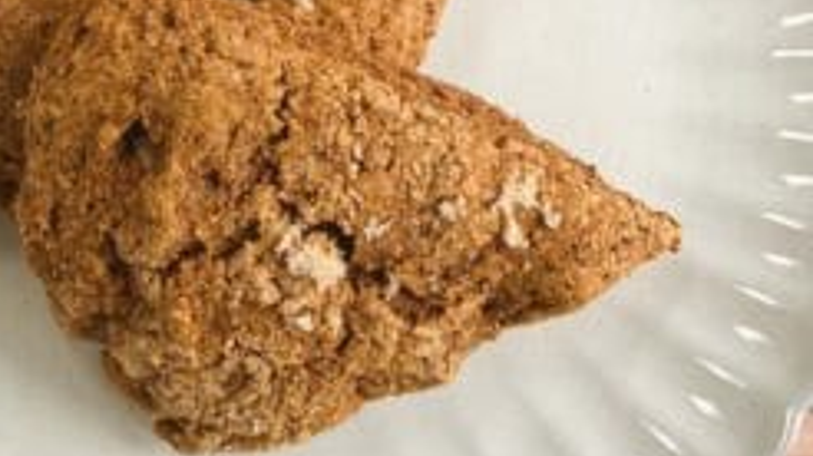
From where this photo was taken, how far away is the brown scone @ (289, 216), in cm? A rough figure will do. Approx. 43 centimeters
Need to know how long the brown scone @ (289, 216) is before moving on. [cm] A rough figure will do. Approx. 10 centimeters
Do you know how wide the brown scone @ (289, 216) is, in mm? Approx. 69 millimeters
